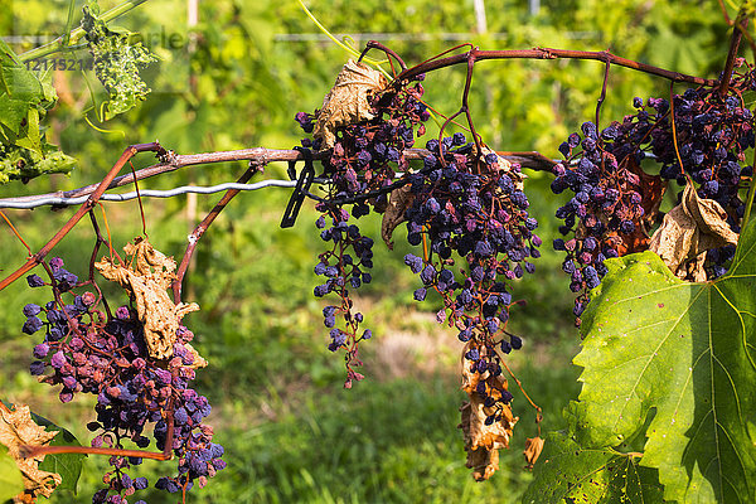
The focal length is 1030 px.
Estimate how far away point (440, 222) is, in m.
0.590
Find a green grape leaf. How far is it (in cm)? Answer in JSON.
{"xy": [62, 460], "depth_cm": 63.6}
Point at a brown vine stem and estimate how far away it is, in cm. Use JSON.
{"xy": [552, 56], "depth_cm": 60.5}
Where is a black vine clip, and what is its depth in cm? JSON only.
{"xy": [299, 187], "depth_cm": 62.7}
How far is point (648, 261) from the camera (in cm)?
57.3
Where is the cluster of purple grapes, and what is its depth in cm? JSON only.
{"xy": [352, 187], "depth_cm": 60.2}
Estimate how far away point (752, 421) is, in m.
0.544
